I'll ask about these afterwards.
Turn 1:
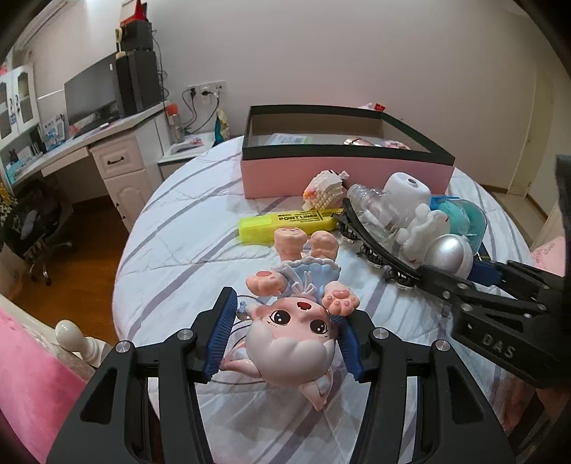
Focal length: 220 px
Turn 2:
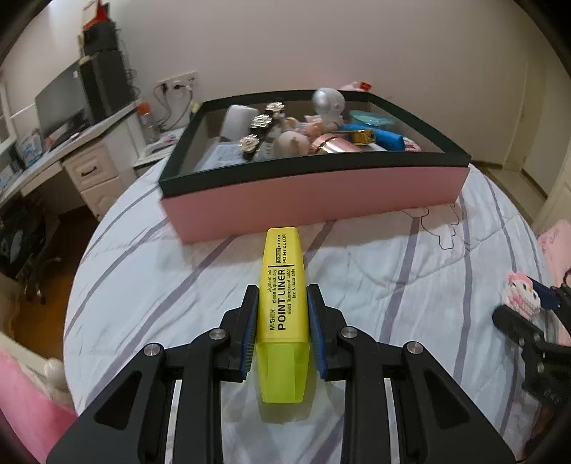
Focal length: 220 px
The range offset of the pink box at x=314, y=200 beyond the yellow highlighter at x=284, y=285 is 0.04 m.
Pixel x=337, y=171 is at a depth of 0.14 m.
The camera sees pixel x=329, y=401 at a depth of 0.08 m.
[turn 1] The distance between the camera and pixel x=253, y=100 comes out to 1.17 m.
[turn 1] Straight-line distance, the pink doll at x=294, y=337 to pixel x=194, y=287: 0.10 m.
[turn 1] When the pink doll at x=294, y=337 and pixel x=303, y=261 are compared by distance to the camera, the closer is the pink doll at x=294, y=337.
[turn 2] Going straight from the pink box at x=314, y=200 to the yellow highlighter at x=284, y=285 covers 0.07 m.
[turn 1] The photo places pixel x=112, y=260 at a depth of 1.07 m.
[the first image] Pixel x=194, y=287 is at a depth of 0.15 m.
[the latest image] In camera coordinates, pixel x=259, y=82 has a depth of 1.04 m.
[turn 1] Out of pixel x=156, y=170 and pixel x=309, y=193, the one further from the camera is pixel x=156, y=170.
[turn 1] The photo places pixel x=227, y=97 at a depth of 1.14 m.
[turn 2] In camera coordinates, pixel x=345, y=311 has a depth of 0.12 m.
